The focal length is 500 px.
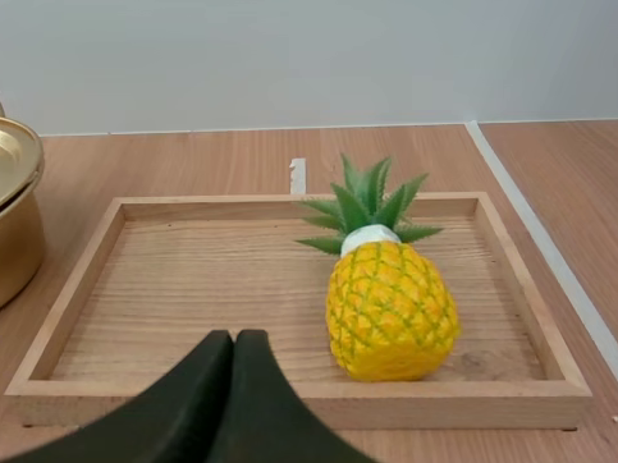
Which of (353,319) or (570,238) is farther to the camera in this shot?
(570,238)

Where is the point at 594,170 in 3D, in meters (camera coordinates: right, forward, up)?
(0.230, 0.404, 0.049)

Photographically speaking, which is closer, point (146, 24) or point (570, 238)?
point (570, 238)

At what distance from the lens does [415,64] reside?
1.431 feet

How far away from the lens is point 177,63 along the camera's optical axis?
43.2 centimetres

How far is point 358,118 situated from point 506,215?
0.575ft

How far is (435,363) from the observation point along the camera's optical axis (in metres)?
0.214

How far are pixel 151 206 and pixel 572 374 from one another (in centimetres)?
26.8

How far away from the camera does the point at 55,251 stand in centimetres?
33.9

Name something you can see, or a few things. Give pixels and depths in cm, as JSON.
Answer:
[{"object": "wooden tray", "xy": [201, 276], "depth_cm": 30.3}, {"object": "pineapple", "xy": [390, 312], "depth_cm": 20.6}]

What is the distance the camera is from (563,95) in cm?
45.8

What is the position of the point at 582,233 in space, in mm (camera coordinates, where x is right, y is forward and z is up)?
(186, 342, -1)

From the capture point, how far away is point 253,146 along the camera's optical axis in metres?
0.451

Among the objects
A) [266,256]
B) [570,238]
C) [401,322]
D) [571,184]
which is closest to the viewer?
[401,322]

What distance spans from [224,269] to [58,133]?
287 millimetres

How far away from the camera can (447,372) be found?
0.804 feet

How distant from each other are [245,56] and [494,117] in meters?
0.240

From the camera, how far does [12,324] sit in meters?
0.286
